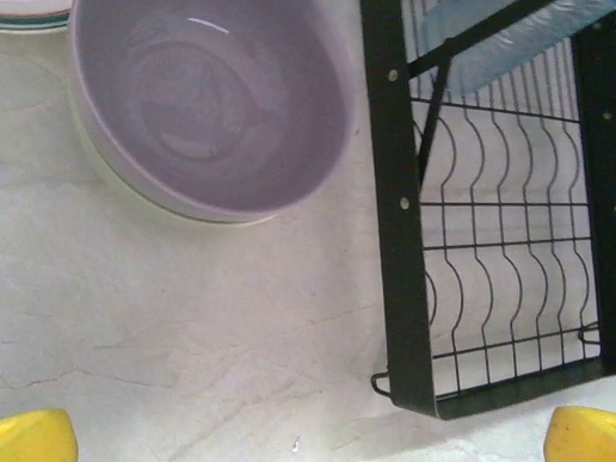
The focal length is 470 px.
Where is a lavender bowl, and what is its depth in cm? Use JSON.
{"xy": [211, 87], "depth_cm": 29.0}
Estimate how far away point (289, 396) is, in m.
0.349
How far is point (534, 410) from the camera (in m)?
0.467
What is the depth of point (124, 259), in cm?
30.3
